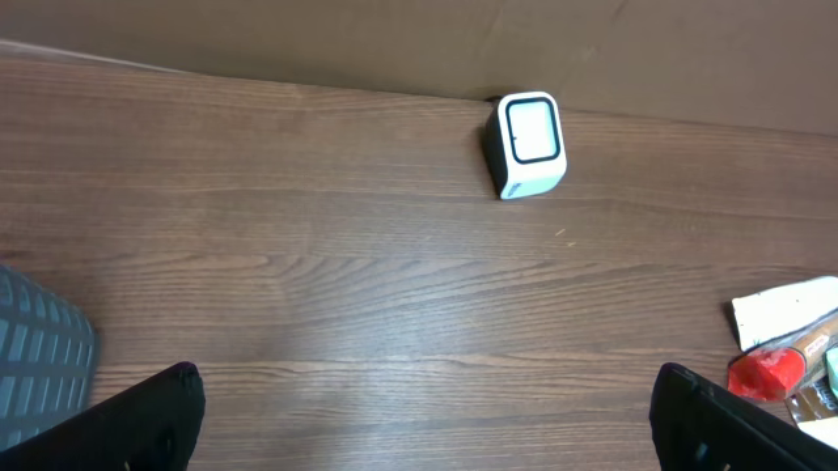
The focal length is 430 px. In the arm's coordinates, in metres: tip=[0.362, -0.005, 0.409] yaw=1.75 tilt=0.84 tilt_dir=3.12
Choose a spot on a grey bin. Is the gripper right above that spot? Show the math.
Grey bin: pixel (39, 355)
Where the gripper would land: (337, 393)
Error right in the image ≈ -0.236 m
Error up in the image ≈ 0.025 m
Image right, in the arm's axes = (cos(yaw), sin(yaw)) = (cos(1.75), sin(1.75)) = (-0.178, 0.984)
Image up, in the arm's axes = (-sin(yaw), cos(yaw)) = (-0.984, -0.178)
Move = error right × image right + error up × image up = -0.236 × (-0.178, 0.984) + 0.025 × (-0.984, -0.178) = (0.017, -0.237) m
New position = tip + move = (0.362, -0.005) + (0.017, -0.237) = (0.379, -0.242) m
Length of the move = √(0.017² + (-0.237)²) = 0.238 m
Lined up (within 0.02 m)? 0.238 ≥ 0.02, so no
